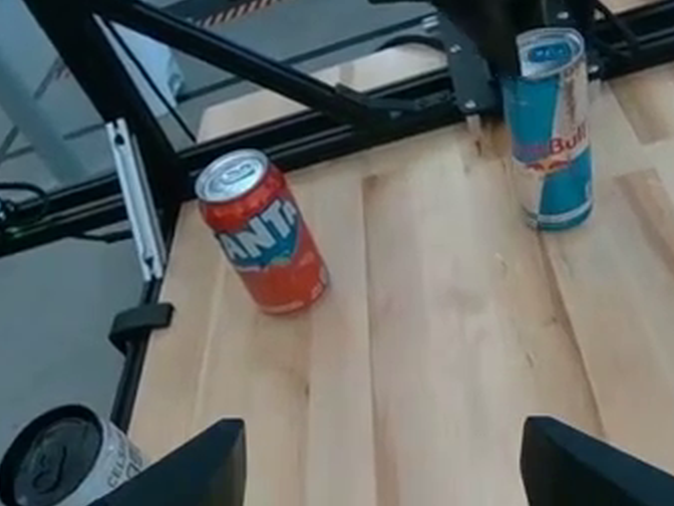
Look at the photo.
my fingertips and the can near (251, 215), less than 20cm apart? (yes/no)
No.
